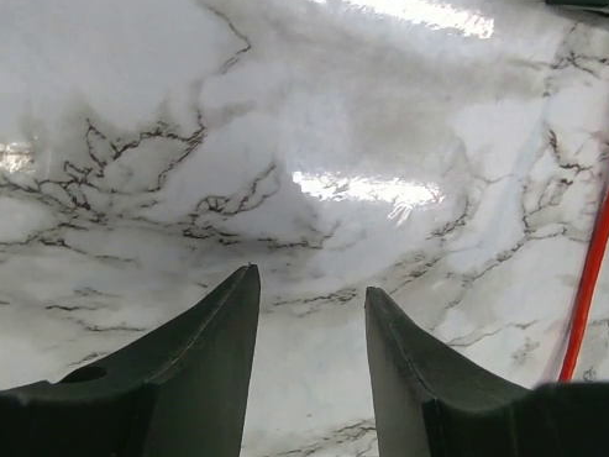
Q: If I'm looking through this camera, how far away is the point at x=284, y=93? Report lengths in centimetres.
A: ~14.2 cm
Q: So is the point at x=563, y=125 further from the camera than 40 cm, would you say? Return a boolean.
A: false
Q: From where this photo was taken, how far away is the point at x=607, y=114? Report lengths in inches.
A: ~7.2 in
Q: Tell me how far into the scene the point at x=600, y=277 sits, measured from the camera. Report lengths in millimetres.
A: ~224 mm
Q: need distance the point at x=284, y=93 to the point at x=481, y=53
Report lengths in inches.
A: ~2.6 in
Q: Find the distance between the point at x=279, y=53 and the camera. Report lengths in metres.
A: ~0.137 m
